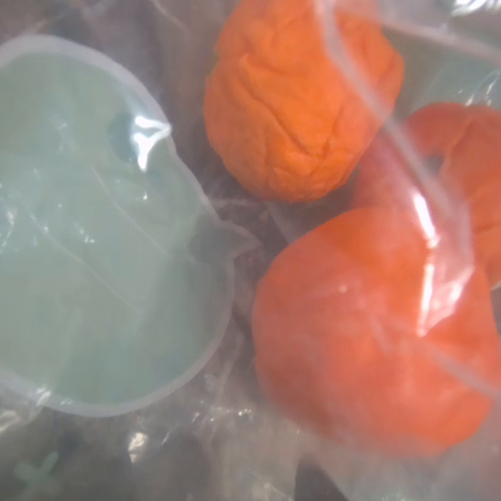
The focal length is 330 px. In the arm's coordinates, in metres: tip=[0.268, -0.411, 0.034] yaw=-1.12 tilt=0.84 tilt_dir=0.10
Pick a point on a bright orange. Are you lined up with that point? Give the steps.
Bright orange: pixel (289, 121)
Where the gripper would land if lowered vertically: (188, 459)
Error right in the image ~ 0.019 m
Error up in the image ~ 0.101 m
Image right, in the arm's axes = (cos(yaw), sin(yaw)) = (cos(-1.12), sin(-1.12)) = (0.436, -0.900)
Image up, in the arm's axes = (-sin(yaw), cos(yaw)) = (0.900, 0.436)
Move = error right * image right + error up * image up = 0.019 * (0.436, -0.900) + 0.101 * (0.900, 0.436) = (0.099, 0.027) m
New position = tip + move = (0.268, -0.411) + (0.099, 0.027) = (0.367, -0.384) m
Distance to move = sqrt(0.099**2 + 0.027**2) = 0.103 m
Lined up (within 0.02 m)? 0.103 >= 0.02, so no
